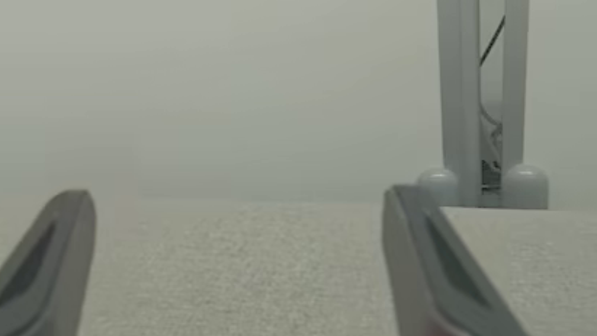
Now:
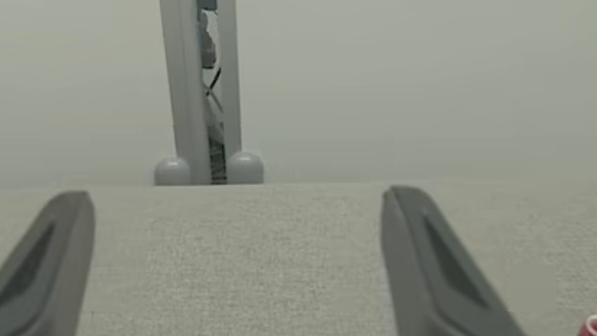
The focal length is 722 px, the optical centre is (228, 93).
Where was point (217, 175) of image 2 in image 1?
[489, 189]
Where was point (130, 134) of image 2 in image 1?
[392, 142]
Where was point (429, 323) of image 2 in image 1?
on the gripper
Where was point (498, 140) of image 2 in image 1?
out of view
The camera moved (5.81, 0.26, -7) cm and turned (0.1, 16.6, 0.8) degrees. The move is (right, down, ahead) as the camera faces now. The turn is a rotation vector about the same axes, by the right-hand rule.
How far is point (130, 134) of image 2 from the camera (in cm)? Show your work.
In image 1: (392, 142)
Lens distortion: small
Without the rotation = (392, 142) rotated by (-0.1, -16.6, -0.8) degrees = (181, 141)
Disparity in x = 181 - 130 = 51 px
Pixels from centre = 181 - 228 = -47 px
Depth = (focal length * move right - pixels from centre * move ahead) / disparity = (722 * 5.81 - (-47) * (-7)) / 51 = (4194.82 - 329) / 51 = 3865.82 / 51 = 75.8 cm
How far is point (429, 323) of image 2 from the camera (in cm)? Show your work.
In image 1: it moves with the camera, so can't triangulate
Depth ≈ 8.5 cm
